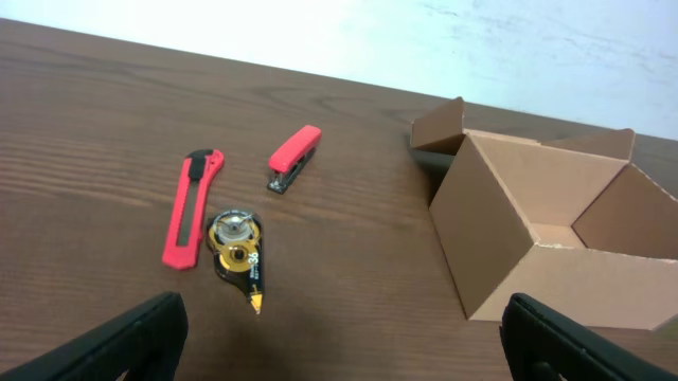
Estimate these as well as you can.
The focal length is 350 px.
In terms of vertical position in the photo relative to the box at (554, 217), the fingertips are further down.
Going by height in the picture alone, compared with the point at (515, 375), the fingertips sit higher.
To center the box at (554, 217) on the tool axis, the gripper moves 24.4cm to the right and 12.7cm down.
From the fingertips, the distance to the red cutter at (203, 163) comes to 28.9cm.
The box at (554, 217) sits 38.5cm from the gripper's fingertips.
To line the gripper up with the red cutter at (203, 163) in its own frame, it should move 13.7cm to the left and 5.3cm down.
